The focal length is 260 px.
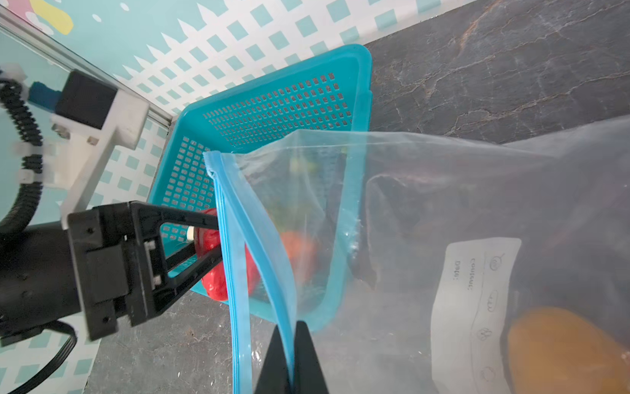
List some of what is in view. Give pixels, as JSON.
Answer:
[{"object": "blue zipper", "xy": [237, 293]}, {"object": "zip-top bag", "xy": [447, 197]}]

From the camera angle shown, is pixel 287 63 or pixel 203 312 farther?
pixel 287 63

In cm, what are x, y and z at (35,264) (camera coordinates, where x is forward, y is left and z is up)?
(13.0, 15.8, -3.6)

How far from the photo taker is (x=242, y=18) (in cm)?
43.6

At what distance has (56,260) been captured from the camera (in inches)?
5.33

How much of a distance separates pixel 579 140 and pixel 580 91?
4.7 centimetres

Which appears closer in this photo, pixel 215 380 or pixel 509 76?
pixel 509 76

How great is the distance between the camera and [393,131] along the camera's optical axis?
334 millimetres

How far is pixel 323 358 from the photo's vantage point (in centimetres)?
26.1

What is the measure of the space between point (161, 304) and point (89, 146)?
10.5cm

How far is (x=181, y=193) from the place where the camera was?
16.63 inches

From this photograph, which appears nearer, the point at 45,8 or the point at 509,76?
the point at 509,76

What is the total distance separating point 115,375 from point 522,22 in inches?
31.85

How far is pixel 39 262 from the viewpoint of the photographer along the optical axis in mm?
131

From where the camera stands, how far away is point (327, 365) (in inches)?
10.14

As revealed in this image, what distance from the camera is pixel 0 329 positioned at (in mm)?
122

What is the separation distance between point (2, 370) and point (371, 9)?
92.2 cm

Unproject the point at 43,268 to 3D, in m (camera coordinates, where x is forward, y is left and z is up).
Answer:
(0.131, 0.154, -0.038)
